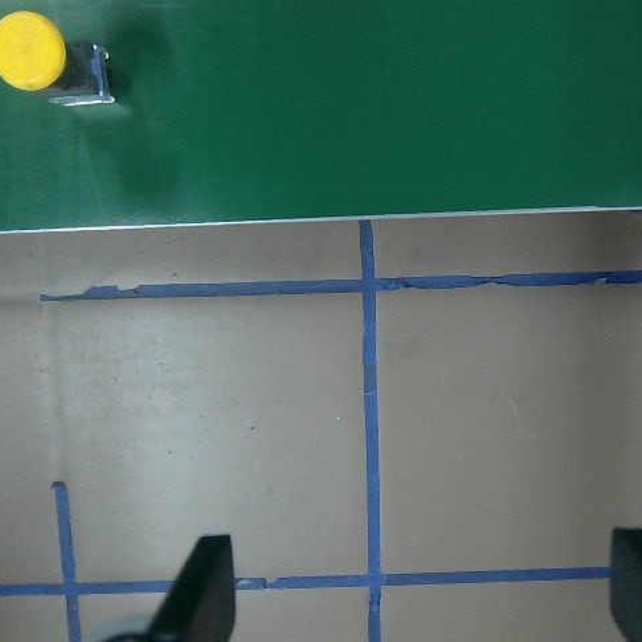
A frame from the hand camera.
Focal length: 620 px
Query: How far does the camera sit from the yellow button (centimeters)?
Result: 33.2 cm
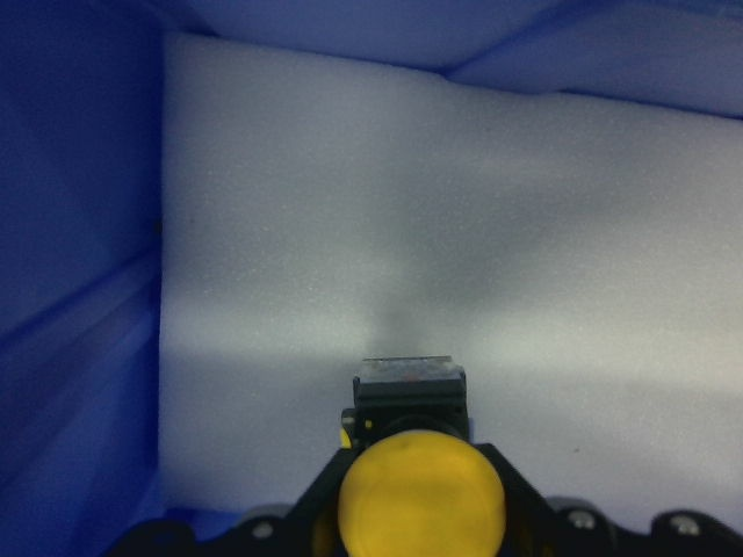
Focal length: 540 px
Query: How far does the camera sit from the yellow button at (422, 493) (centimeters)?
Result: 11.5 cm
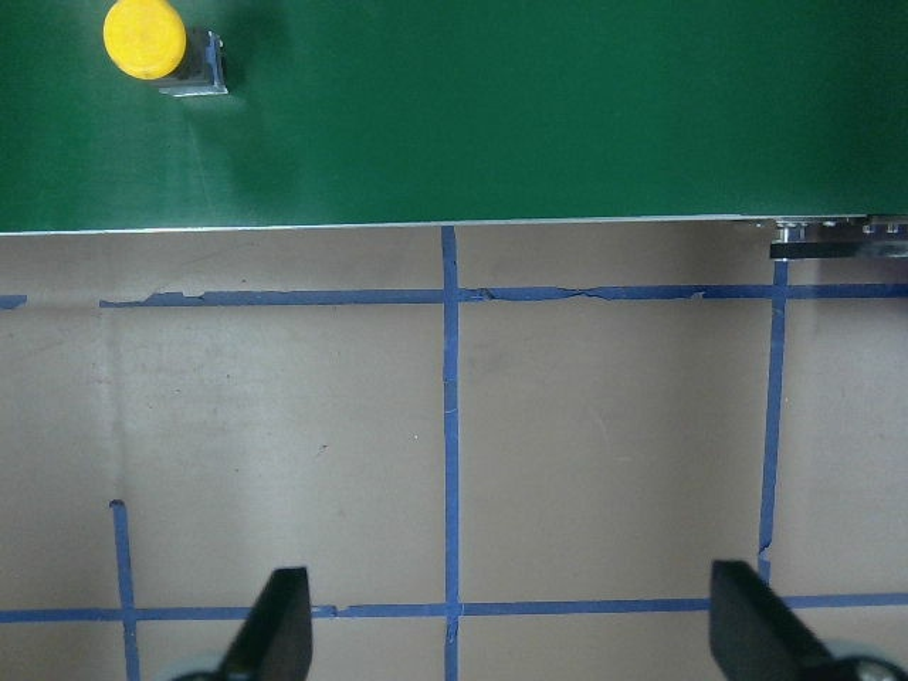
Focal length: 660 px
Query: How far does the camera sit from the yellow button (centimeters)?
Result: 33.0 cm
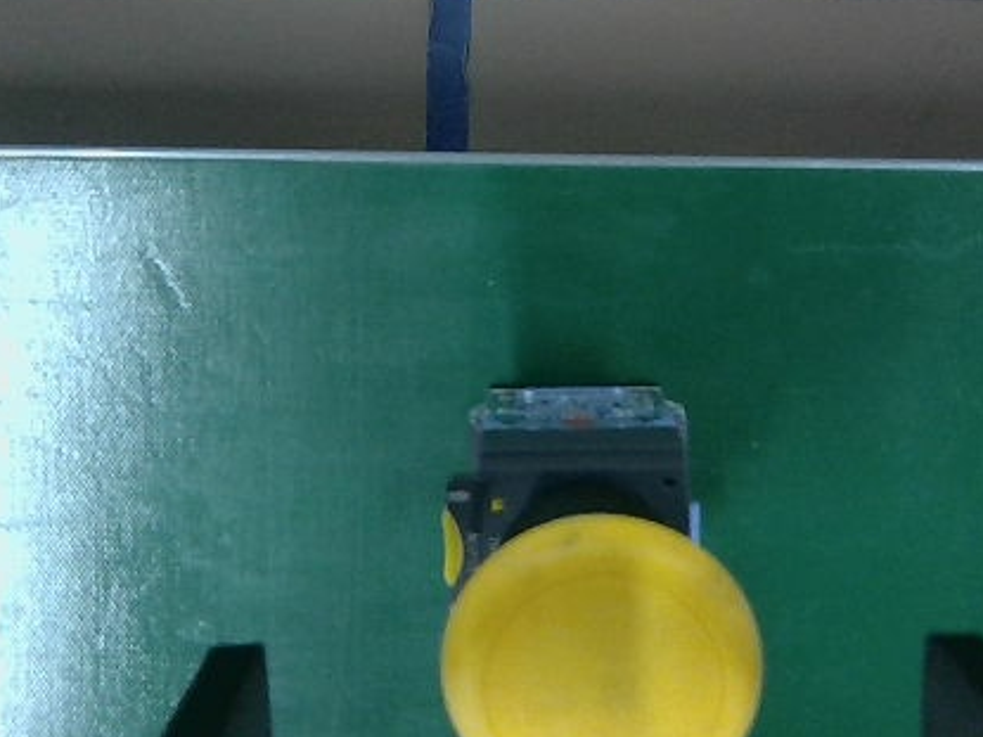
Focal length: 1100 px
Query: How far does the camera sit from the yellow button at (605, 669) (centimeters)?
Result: 14.6 cm
